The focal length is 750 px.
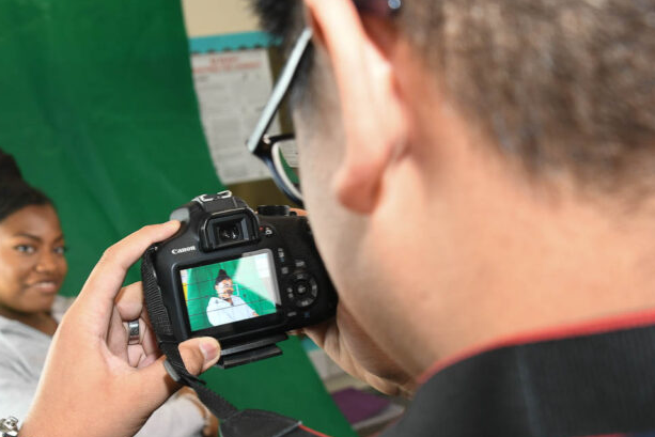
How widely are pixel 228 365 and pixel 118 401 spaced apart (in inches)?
4.5

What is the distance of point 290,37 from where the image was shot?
16.5 inches

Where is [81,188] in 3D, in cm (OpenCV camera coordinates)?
(-56, -7, 166)

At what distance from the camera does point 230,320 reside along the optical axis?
693mm

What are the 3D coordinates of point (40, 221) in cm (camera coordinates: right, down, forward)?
(-53, 1, 135)

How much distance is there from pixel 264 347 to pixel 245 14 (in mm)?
1520

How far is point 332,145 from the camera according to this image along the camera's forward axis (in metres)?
0.39

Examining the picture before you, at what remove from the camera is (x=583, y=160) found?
0.32 m

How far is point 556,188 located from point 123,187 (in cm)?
150

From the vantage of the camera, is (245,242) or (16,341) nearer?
(245,242)

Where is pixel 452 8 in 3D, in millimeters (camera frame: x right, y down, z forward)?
(54, -91, 337)

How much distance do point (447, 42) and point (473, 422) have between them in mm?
168

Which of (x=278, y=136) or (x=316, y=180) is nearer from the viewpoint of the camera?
(x=316, y=180)

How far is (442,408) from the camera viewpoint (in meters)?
0.34

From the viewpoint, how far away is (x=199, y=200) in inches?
28.0

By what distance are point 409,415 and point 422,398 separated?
2 centimetres

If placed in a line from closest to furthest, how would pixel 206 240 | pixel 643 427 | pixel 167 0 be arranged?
pixel 643 427 < pixel 206 240 < pixel 167 0

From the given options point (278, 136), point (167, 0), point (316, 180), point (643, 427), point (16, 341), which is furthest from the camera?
point (167, 0)

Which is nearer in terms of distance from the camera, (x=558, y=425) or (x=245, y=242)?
(x=558, y=425)

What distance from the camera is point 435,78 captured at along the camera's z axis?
1.13 feet

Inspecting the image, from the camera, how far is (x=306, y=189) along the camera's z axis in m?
0.43

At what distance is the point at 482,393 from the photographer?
0.33m

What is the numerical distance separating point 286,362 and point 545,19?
155cm
